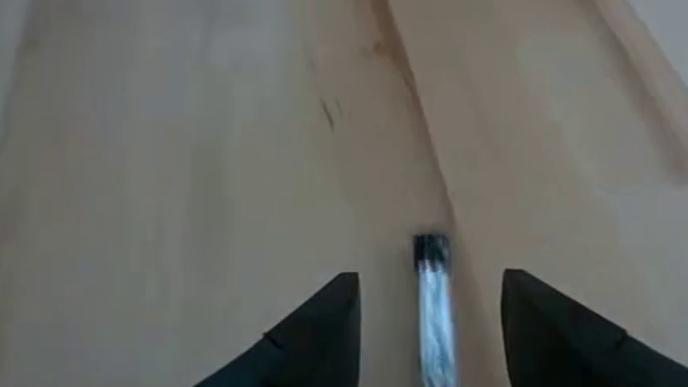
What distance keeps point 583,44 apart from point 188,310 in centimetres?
15.8

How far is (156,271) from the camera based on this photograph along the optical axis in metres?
0.144

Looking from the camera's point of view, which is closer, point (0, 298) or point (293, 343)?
point (293, 343)

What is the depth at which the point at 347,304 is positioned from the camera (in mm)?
88

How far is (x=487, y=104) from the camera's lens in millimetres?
168

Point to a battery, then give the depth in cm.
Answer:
(435,332), 12.5 cm

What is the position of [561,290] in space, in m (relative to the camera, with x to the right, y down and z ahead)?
(0.059, 0.026, 0.135)

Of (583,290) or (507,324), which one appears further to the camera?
(583,290)

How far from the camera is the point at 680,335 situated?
0.128 metres

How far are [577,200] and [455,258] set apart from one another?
42 millimetres

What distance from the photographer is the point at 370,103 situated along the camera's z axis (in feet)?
0.558

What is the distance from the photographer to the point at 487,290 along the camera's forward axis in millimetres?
136

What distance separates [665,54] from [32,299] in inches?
8.48

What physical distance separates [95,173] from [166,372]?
6.7cm

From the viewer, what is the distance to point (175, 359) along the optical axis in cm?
13.1

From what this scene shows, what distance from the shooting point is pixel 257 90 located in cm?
17.5

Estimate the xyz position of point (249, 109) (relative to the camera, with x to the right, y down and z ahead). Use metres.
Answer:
(-0.031, -0.028, 0.171)

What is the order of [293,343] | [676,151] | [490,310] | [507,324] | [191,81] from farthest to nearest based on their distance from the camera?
[191,81]
[676,151]
[490,310]
[507,324]
[293,343]
